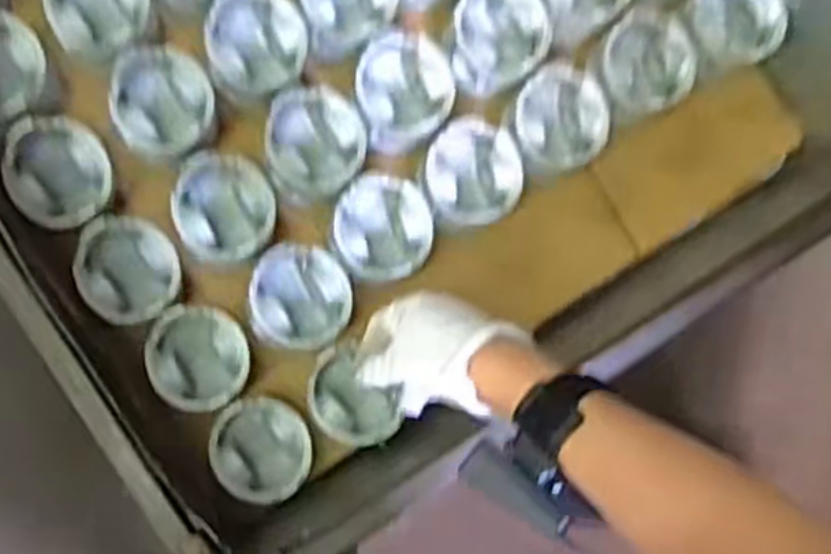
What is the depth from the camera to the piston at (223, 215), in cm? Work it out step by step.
Edge pixels: (223, 152), (223, 266)
True size across the line of sight ≈ 10.3 cm
Apparent size = 266 - 152 = 114 px
Focal length ≈ 960 px
Distance from the camera = focal length × true size / apparent size = 960 × 10.3 / 114 = 86.7 cm
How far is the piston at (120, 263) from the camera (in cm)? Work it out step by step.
Edge pixels: (125, 215), (126, 326)
True size across the line of sight ≈ 10.1 cm
Apparent size = √((126 - 125)² + (326 - 215)²) = 111 px
Distance from the camera = focal length × true size / apparent size = 960 × 10.1 / 111 = 87.4 cm
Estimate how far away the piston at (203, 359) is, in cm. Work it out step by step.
Edge pixels: (196, 305), (196, 413)
True size across the line of sight ≈ 10.1 cm
Apparent size = 413 - 305 = 108 px
Distance from the camera = focal length × true size / apparent size = 960 × 10.1 / 108 = 89.8 cm
